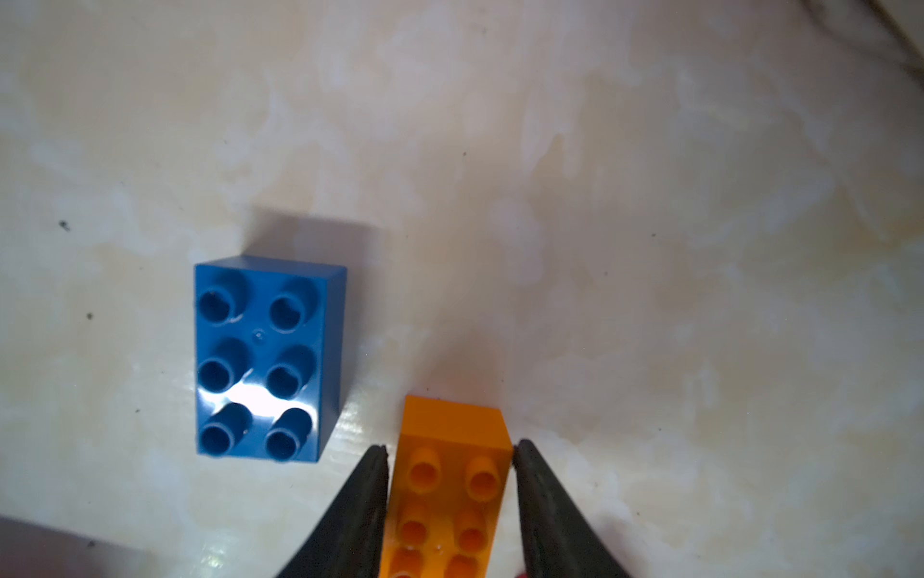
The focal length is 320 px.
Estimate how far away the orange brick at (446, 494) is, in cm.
8.4
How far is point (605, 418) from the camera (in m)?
0.115
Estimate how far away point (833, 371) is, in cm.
11.7
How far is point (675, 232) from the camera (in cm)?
10.7
